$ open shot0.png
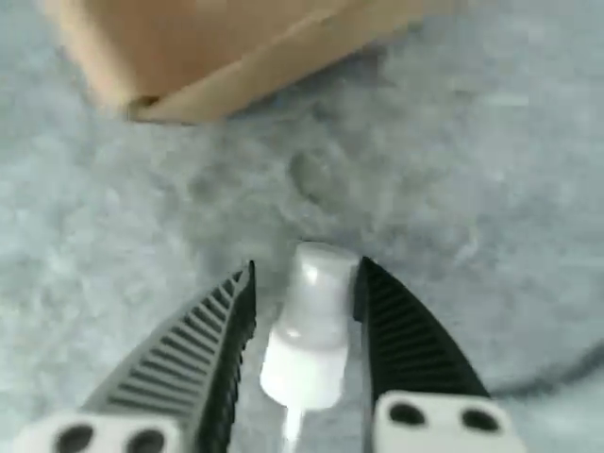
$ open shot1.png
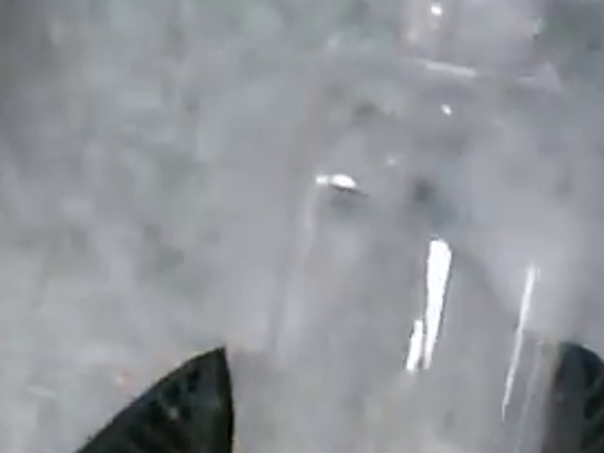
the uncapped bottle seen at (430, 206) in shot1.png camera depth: 0.13m
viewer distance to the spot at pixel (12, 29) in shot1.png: 0.13m
